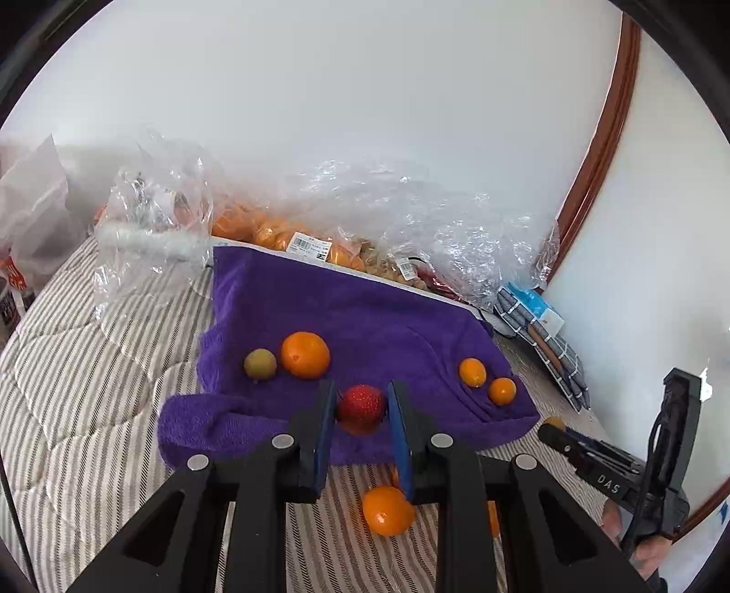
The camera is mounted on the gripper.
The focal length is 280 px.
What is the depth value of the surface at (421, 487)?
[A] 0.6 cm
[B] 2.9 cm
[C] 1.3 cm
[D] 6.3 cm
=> D
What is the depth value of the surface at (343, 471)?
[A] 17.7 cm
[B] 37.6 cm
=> A
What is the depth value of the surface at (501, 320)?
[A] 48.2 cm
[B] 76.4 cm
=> A
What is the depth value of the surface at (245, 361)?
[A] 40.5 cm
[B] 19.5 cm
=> B
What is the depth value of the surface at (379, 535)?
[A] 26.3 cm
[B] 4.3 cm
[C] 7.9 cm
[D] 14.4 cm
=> D
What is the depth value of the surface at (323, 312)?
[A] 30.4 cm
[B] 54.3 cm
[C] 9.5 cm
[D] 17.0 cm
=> A
